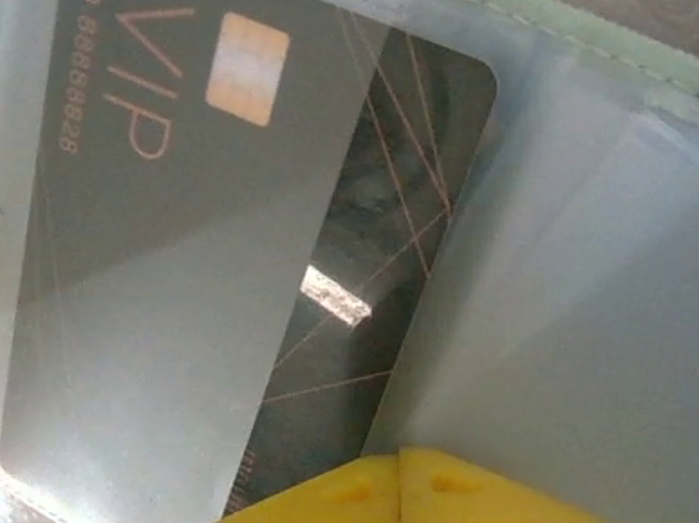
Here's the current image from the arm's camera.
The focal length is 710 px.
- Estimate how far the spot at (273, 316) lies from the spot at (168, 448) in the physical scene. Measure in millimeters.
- about 33 mm
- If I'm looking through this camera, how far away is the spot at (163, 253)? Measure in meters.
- about 0.102 m
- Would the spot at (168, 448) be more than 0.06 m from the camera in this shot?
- yes
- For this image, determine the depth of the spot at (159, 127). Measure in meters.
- about 0.095 m
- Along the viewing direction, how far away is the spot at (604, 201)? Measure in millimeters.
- about 77 mm
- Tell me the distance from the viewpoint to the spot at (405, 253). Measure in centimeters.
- about 8.8 cm
